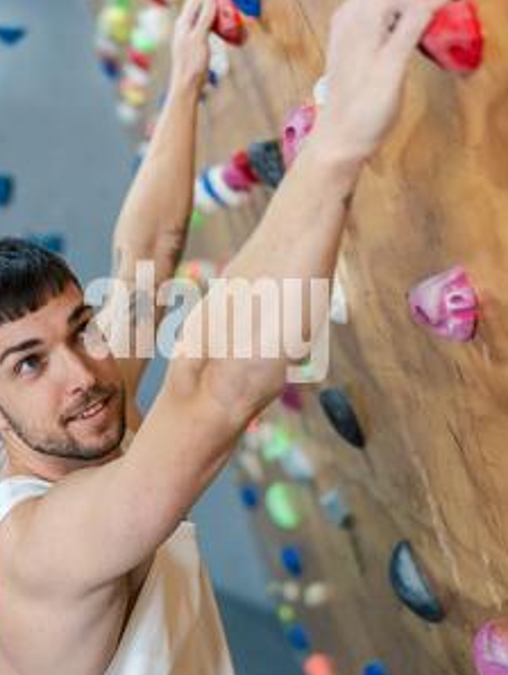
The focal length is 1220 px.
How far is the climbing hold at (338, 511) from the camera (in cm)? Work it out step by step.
Endpoints: (326, 491), (347, 528)
True size ≈ 6.2 cm
Apparent size = √((347 − 326)² + (528 − 491)²) = 43 px
Distance = focal length × true size ÷ apparent size = 1220 × 6.2 ÷ 43 = 175.9 cm
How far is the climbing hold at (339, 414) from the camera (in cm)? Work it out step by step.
Endpoints: (328, 386), (357, 449)
True size ≈ 8.0 cm
Apparent size = √((357 − 328)² + (449 − 386)²) = 69 px
Distance = focal length × true size ÷ apparent size = 1220 × 8.0 ÷ 69 = 141.4 cm
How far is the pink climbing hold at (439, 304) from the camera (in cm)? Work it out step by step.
Endpoints: (454, 267), (454, 341)
True size ≈ 5.8 cm
Apparent size = 341 − 267 = 74 px
Distance = focal length × true size ÷ apparent size = 1220 × 5.8 ÷ 74 = 95.6 cm
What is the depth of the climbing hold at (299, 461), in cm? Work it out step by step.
Endpoints: (289, 446), (311, 482)
True size ≈ 6.5 cm
Apparent size = √((311 − 289)² + (482 − 446)²) = 42 px
Distance = focal length × true size ÷ apparent size = 1220 × 6.5 ÷ 42 = 188.8 cm
